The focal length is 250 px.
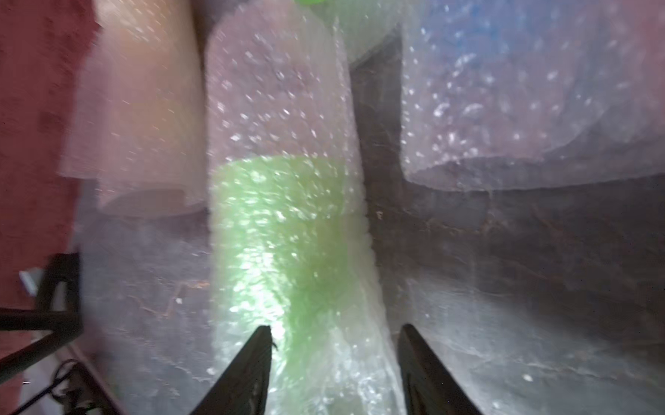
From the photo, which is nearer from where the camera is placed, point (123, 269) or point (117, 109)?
point (117, 109)

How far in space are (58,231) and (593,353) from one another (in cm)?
75.2

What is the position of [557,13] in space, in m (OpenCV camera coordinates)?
(0.069, -0.056, 0.076)

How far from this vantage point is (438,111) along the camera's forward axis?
0.320 feet

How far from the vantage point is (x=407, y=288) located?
0.164 metres

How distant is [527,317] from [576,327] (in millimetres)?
19

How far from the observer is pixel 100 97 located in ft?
0.770

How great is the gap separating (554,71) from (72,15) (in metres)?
0.711

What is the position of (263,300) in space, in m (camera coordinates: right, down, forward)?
(-0.035, 0.044, 0.129)

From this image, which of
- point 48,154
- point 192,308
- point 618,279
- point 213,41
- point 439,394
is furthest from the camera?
point 48,154

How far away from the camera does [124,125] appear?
211 mm

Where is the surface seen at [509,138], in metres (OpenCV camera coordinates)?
(0.057, -0.021, 0.082)

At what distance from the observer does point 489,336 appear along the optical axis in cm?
14.1

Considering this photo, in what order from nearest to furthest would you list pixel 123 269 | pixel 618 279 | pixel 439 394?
pixel 439 394 < pixel 618 279 < pixel 123 269

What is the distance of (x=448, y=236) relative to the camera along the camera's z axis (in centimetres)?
15.5

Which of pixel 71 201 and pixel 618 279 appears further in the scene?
pixel 71 201

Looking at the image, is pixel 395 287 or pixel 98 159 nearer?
pixel 395 287

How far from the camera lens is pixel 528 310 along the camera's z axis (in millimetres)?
135

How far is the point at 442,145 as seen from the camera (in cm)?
9.5

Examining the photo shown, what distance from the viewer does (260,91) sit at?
0.140 meters

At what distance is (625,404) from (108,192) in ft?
1.123

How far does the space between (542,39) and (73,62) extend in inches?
27.36

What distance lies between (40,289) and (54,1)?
1.482 feet
